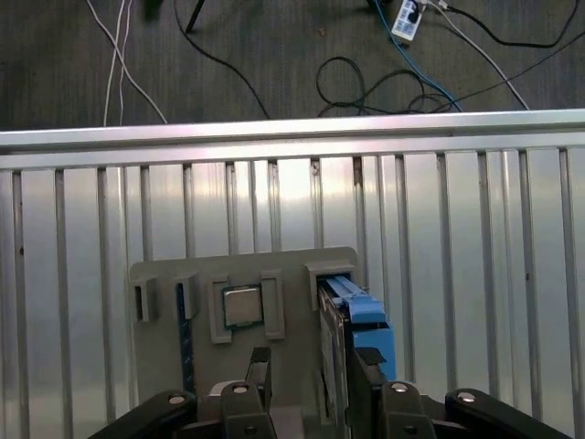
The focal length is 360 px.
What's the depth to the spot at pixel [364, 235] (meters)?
around 0.344m
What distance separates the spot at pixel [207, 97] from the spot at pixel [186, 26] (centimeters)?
around 24.8cm
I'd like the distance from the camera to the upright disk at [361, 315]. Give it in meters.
around 0.179m
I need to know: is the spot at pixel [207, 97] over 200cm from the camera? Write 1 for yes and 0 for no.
0
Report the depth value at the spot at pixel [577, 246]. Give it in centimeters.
around 34.4cm
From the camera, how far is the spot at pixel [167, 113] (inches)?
around 46.7in
